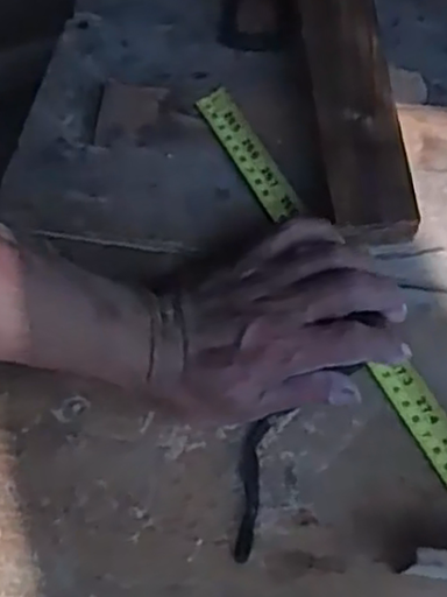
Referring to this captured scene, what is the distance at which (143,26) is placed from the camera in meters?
0.59

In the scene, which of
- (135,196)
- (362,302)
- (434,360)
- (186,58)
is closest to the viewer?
(362,302)

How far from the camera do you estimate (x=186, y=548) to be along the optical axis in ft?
1.43

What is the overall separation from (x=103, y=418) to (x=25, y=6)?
34.24 inches

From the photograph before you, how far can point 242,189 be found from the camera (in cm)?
52.4

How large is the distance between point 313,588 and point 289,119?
0.968ft

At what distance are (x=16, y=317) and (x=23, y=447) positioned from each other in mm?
119

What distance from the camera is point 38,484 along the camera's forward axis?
1.496 ft

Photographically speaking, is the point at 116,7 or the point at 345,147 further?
the point at 116,7

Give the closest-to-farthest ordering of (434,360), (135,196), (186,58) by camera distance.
(434,360)
(135,196)
(186,58)

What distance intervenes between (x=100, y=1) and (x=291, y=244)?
0.28m

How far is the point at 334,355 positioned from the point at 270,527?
10.0 centimetres

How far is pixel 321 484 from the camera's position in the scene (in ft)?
1.46

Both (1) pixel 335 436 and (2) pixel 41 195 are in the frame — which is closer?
(1) pixel 335 436

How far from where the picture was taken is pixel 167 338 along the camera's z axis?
1.409ft

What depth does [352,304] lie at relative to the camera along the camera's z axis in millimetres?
420

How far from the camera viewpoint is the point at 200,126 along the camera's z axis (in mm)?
545

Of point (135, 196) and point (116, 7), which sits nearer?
point (135, 196)

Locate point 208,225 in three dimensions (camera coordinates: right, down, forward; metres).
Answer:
(-0.009, -0.047, 0.514)

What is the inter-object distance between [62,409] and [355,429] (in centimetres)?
16.7

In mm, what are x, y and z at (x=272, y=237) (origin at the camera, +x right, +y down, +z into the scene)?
(28, -35, 452)

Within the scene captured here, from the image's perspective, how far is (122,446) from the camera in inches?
18.25

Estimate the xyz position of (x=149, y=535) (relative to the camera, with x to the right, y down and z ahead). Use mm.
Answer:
(-38, 124, 442)
